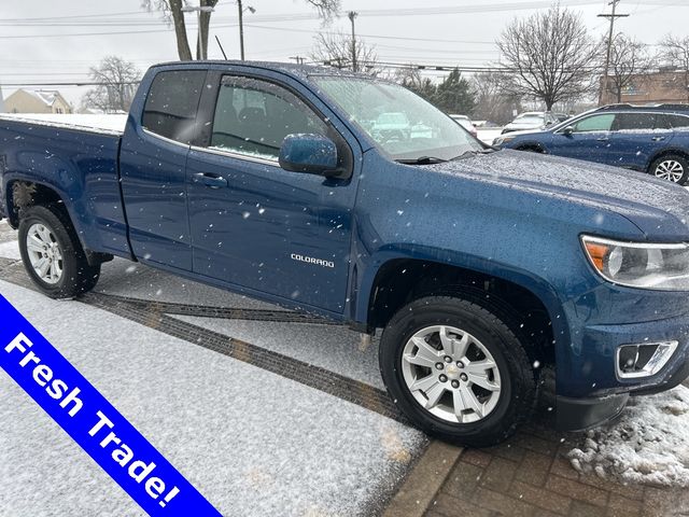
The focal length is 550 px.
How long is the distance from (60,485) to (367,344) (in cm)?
204

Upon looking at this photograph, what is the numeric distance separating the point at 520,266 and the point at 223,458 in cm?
162

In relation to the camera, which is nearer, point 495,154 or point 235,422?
point 235,422

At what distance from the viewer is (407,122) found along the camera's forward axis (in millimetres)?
3354

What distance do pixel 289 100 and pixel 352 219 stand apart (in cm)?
85

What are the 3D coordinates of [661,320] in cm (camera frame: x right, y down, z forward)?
(135, 26, 234)

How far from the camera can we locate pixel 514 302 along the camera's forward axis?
274cm

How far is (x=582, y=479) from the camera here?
8.15ft

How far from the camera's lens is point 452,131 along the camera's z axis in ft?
12.0

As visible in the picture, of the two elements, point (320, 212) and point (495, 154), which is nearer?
point (320, 212)

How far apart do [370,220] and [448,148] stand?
2.96 feet

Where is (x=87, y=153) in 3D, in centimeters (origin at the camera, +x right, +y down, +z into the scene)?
(-181, -74, 387)

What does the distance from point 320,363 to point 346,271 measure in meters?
0.90

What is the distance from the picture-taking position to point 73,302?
4484mm

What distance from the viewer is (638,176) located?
3148 mm

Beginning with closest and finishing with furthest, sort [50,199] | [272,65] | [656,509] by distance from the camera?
[656,509], [272,65], [50,199]

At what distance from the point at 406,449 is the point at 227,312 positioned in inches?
82.7

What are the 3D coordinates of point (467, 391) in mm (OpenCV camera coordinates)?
(597, 644, 2654)

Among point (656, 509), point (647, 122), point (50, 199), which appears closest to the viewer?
point (656, 509)

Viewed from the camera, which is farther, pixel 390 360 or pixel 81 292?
pixel 81 292

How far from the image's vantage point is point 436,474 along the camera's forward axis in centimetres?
251

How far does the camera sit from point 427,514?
2277mm

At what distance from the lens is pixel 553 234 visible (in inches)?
90.6
